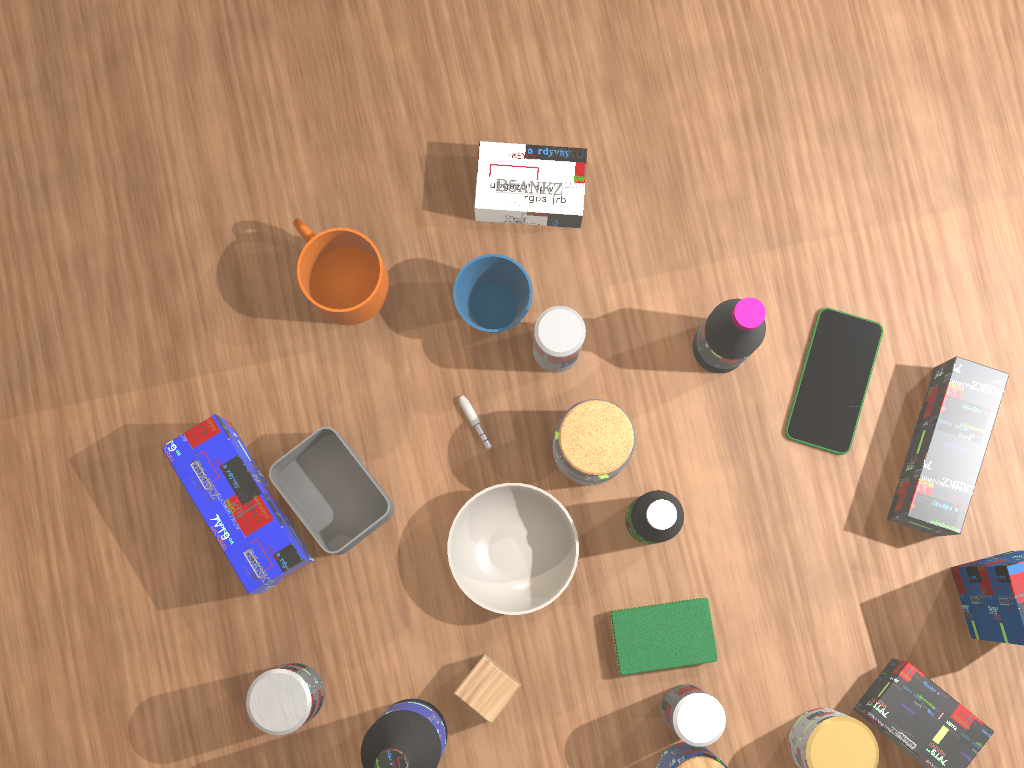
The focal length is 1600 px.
- the cup seen at (492, 293) camera range: 1.77 m.
- real distance the sponge seen at (663, 636) to the spot at (820, 88): 0.64 m.
- range to the sponge seen at (663, 636): 1.71 m.
